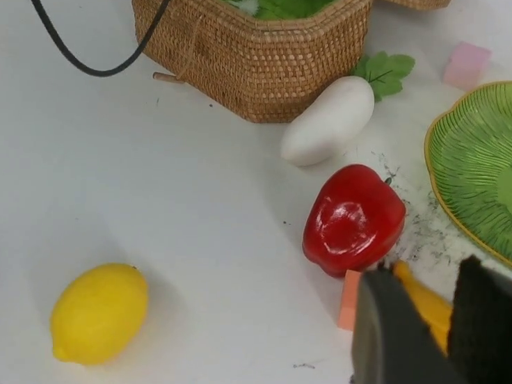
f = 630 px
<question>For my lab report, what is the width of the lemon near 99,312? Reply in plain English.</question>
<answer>Measured across, the lemon near 99,312 comes to 3.0 inches.</answer>
